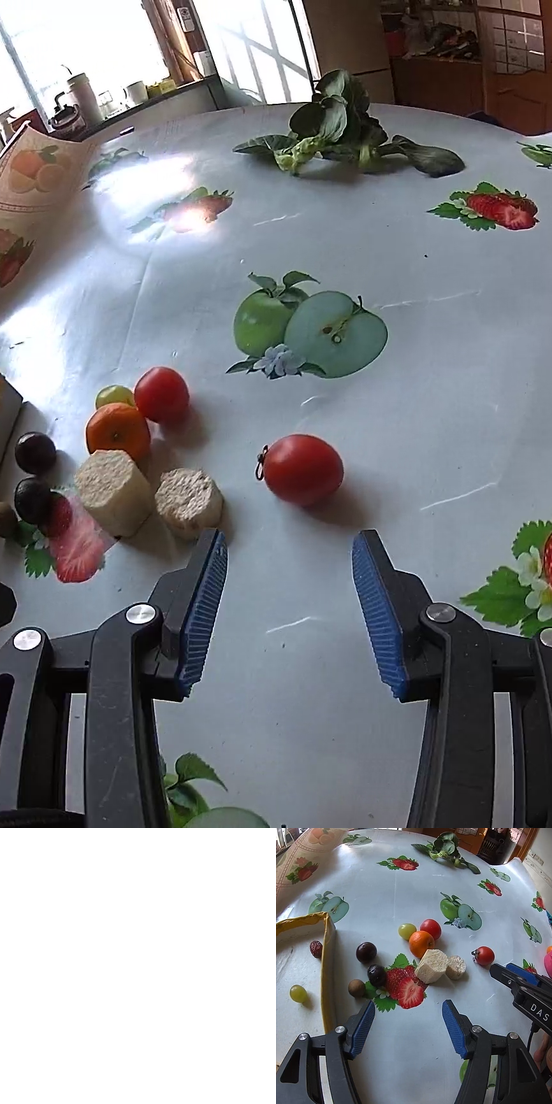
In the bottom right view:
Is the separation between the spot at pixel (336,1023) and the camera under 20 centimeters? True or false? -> True.
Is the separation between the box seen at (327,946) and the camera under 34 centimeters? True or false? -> True.
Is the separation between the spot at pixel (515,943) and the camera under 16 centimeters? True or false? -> False.
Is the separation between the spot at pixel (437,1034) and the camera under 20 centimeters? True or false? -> True.
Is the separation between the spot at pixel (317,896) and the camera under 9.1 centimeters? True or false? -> False.
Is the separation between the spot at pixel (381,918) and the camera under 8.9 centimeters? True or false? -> False.
